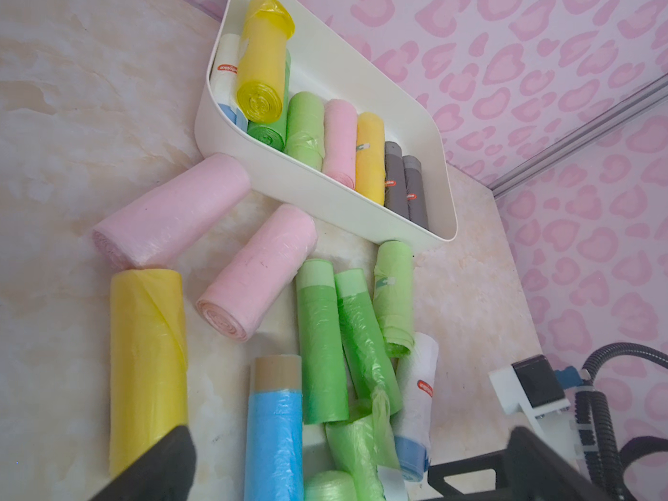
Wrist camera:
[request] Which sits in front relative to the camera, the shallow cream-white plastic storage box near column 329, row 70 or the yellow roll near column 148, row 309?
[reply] The yellow roll is closest.
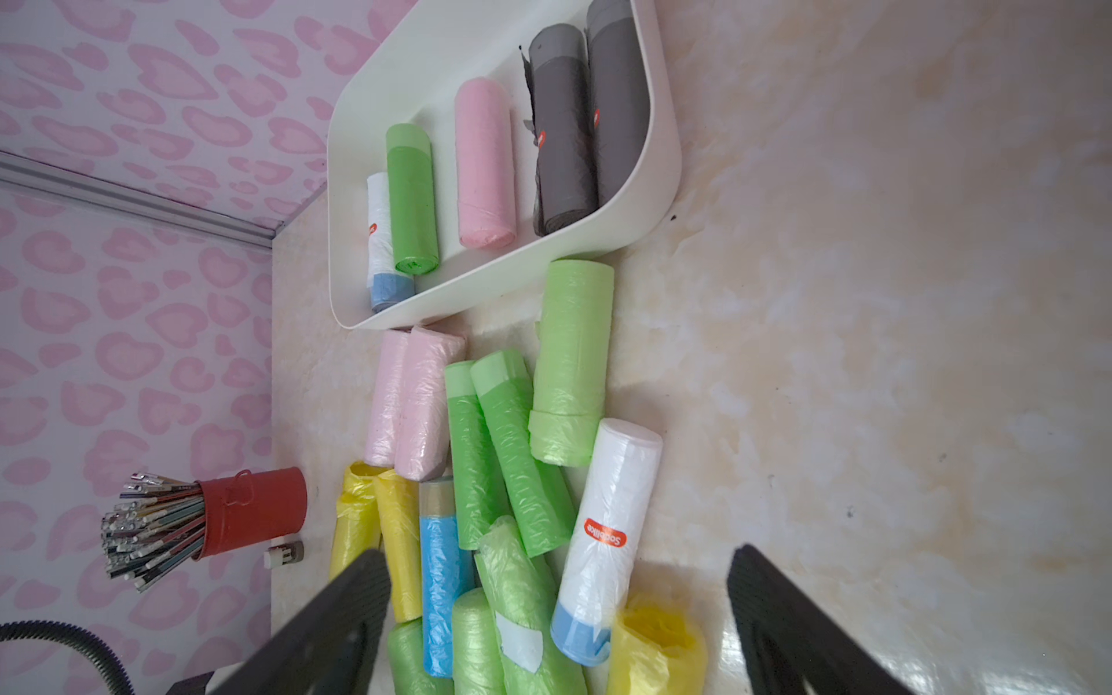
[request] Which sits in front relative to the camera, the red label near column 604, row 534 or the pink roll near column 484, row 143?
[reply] The red label is closest.
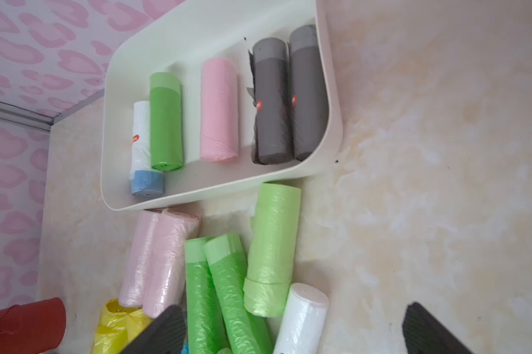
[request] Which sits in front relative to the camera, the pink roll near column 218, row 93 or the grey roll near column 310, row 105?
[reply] The grey roll is closest.
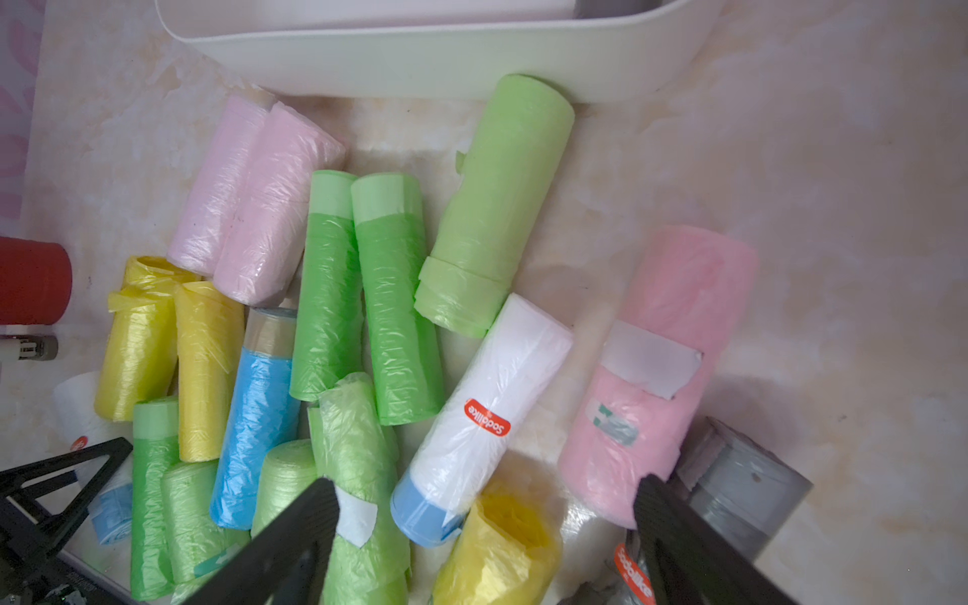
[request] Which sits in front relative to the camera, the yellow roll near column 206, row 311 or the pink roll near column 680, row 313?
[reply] The pink roll is closest.
